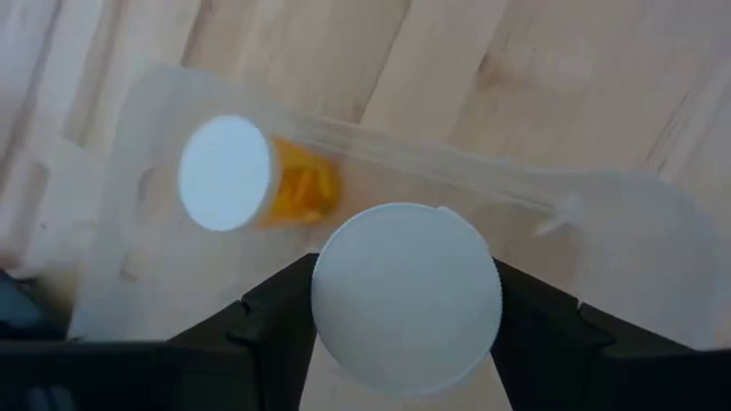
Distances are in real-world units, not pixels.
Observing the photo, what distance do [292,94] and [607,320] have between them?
185 millimetres

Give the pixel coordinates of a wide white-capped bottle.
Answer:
(407, 298)

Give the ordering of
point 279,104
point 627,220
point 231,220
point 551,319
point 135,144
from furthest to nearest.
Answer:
point 135,144 → point 279,104 → point 627,220 → point 231,220 → point 551,319

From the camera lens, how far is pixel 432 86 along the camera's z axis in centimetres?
18.1

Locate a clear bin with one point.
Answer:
(136, 251)

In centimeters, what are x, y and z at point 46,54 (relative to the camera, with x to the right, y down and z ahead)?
(-24.0, -11.6, 27.3)

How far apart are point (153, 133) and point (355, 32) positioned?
14.7 cm

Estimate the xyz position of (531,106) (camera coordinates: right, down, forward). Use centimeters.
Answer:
(7.4, -4.7, 16.7)

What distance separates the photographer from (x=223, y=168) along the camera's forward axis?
5.26 inches

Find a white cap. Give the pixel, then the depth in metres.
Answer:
(342, 331), 0.082 metres

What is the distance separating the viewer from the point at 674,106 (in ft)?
0.492

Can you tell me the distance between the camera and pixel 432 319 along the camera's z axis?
7.9 cm

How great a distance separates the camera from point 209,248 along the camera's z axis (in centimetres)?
22.4

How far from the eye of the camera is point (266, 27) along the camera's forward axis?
212 mm

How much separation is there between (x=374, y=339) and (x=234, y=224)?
7.6 centimetres

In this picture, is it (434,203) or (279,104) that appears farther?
(279,104)

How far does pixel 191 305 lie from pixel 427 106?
18.4cm

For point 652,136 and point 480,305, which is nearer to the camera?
point 480,305

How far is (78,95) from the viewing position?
262 mm

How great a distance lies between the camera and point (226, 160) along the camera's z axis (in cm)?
13.3
